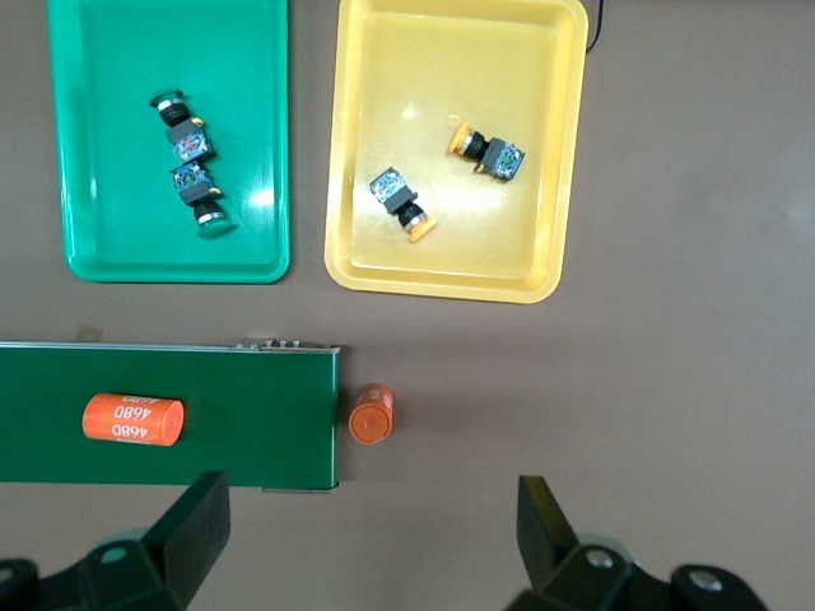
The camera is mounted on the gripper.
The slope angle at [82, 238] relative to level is 58°.
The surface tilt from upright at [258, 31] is 88°.
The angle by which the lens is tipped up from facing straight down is 6°.
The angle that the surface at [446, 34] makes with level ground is 1°.
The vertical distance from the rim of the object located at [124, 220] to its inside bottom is 2cm.
